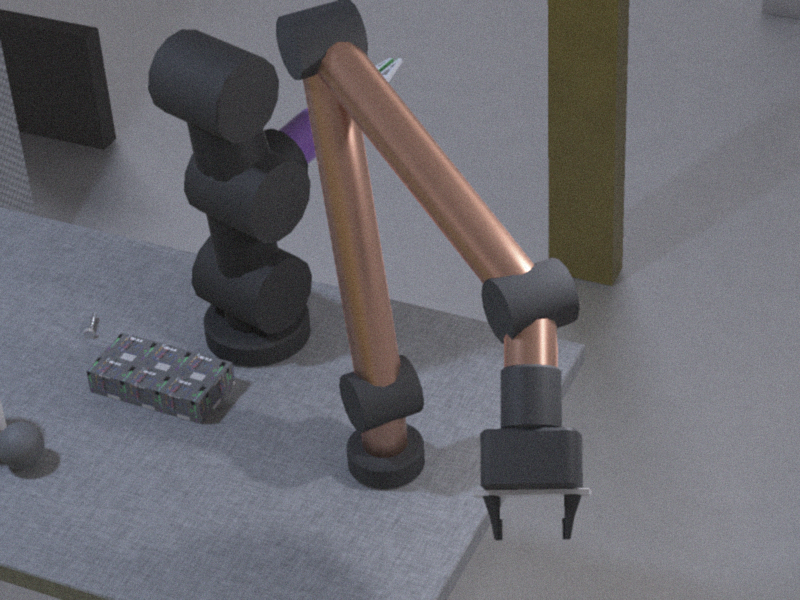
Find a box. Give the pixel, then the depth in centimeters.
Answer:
(161,377), 238.1 centimeters

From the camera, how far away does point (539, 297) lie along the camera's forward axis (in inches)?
75.65

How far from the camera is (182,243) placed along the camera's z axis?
397.8cm

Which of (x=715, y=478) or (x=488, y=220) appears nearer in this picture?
(x=488, y=220)

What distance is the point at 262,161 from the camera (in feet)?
7.455

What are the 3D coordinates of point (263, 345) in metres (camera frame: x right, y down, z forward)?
(-0.174, 0.058, 2.425)

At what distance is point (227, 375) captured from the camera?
2.394 meters

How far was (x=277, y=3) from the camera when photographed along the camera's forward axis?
478.6 cm

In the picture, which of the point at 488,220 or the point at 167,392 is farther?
the point at 167,392

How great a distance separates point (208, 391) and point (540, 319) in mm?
581

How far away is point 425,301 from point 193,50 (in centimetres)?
161.8

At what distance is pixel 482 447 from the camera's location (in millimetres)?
1911

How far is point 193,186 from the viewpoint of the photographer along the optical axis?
2.310 metres

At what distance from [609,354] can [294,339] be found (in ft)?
4.237

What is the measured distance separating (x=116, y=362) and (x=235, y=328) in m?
0.158

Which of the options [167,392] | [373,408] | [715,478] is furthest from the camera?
[715,478]

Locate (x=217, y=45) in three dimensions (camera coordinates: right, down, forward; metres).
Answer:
(-0.212, -0.296, 2.218)

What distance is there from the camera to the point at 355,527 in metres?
2.203
